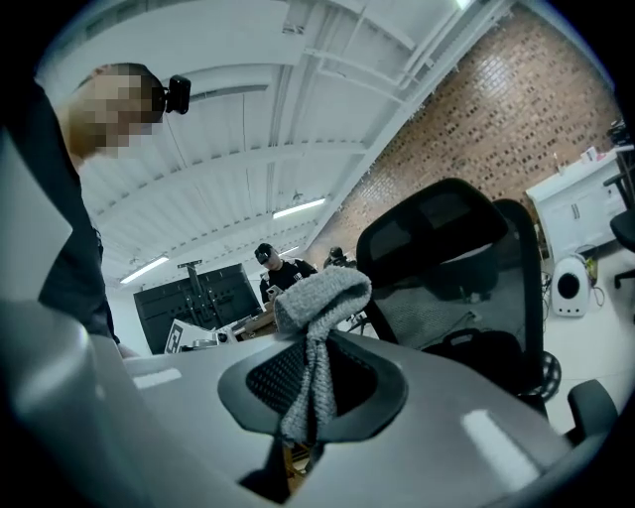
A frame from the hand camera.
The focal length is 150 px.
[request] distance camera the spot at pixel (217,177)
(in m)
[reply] about 1.721 meters
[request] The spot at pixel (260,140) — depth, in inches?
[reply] about 61.4 inches
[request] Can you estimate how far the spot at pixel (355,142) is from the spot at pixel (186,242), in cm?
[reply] about 392.7 centimeters
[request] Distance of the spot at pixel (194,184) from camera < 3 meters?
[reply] yes
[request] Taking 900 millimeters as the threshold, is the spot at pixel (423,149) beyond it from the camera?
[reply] yes
